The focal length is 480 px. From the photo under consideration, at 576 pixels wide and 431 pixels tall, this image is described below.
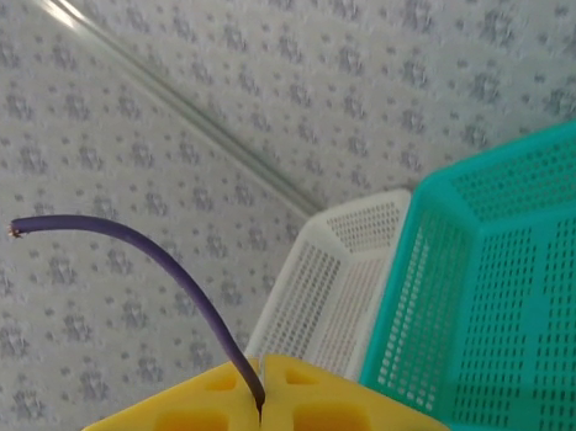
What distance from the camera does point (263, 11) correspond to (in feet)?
2.075

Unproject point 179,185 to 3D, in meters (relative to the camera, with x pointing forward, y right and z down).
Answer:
(0.831, -0.190, -0.053)

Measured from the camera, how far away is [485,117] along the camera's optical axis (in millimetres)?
643

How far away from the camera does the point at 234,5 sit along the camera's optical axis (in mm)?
642

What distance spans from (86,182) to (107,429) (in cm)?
73.9

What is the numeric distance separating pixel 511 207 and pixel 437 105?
0.549 ft

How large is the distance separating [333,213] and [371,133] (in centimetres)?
16.7

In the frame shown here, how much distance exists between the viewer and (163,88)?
829 millimetres

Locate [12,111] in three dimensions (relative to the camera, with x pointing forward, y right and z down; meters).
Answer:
(0.696, -0.418, -0.158)

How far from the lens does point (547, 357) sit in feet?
1.710

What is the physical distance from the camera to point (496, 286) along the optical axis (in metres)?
0.625

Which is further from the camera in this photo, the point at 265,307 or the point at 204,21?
the point at 265,307

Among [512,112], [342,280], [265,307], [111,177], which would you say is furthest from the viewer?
[342,280]

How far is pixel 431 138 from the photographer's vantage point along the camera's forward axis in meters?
0.711

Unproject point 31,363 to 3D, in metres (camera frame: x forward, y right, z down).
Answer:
(0.646, -0.355, 0.206)

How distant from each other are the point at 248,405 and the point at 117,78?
830 millimetres

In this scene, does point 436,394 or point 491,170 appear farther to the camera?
point 491,170

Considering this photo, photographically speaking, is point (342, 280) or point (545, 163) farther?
point (342, 280)

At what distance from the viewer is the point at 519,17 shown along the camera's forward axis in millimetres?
516

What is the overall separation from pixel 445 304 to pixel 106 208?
52.0 cm

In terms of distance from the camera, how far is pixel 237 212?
0.887 metres

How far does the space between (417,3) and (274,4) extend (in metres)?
0.182

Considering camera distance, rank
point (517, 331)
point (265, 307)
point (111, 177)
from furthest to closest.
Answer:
point (265, 307) > point (111, 177) > point (517, 331)
